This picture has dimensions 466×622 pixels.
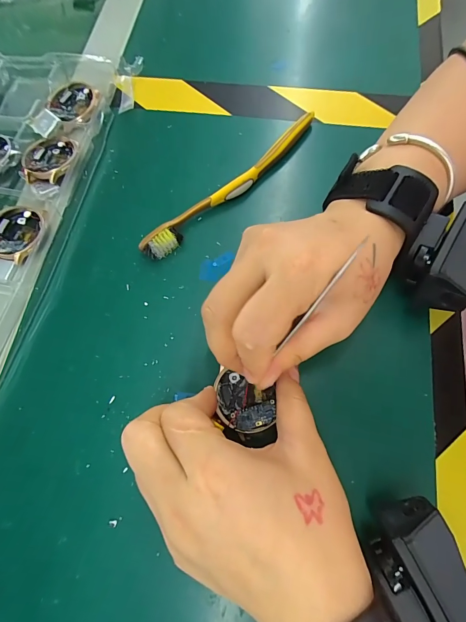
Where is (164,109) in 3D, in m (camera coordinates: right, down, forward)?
(-0.062, -0.182, 0.291)

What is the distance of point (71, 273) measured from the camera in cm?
24.0

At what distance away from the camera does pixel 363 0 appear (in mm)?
337

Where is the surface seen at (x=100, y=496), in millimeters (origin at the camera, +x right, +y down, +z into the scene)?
(-79, 110, 191)

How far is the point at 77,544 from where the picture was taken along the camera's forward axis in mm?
183

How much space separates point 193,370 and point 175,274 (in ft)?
0.237

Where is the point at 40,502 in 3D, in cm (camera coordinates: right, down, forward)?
(-11.5, 11.4, 19.2)

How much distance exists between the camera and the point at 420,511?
15.5 cm

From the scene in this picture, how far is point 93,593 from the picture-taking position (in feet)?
0.574

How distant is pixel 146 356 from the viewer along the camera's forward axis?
8.57 inches

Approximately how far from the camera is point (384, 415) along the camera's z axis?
8.35 inches

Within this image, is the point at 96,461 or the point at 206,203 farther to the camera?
the point at 206,203

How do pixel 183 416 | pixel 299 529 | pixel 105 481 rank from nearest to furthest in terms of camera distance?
pixel 299 529
pixel 183 416
pixel 105 481

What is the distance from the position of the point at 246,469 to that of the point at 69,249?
0.675 ft

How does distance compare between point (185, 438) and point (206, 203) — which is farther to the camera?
point (206, 203)

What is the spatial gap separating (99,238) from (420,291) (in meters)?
0.228

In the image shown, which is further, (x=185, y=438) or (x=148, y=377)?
(x=148, y=377)

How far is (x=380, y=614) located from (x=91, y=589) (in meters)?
0.147

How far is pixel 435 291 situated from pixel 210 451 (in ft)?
0.514

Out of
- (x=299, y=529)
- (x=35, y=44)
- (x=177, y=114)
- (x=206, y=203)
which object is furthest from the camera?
(x=35, y=44)

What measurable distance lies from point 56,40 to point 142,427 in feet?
1.577

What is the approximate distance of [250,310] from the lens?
145 mm

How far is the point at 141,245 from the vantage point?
23.3 centimetres
